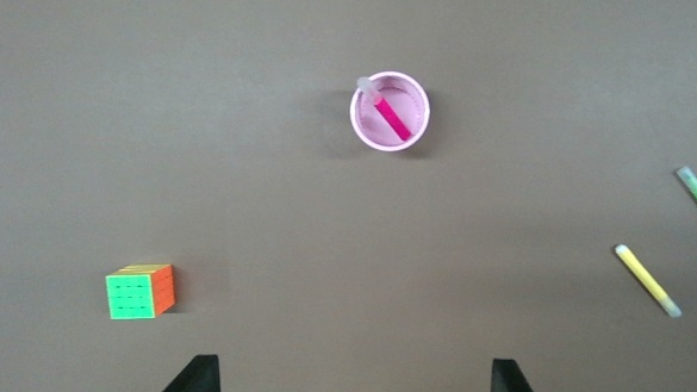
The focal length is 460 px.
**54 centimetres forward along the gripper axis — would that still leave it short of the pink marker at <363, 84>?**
no

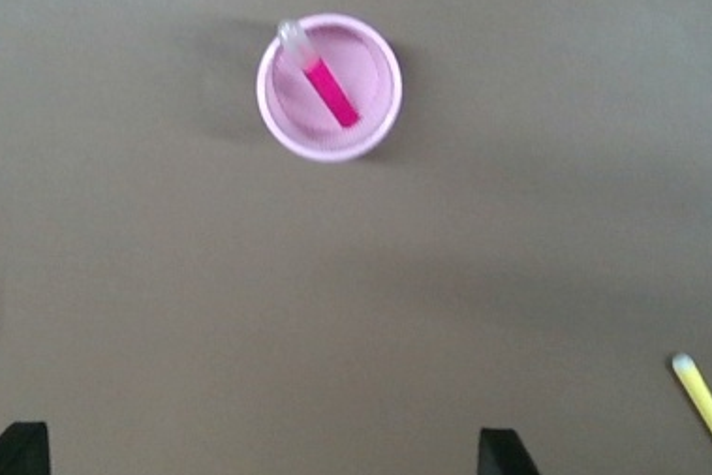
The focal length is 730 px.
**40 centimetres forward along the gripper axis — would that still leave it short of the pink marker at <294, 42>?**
no

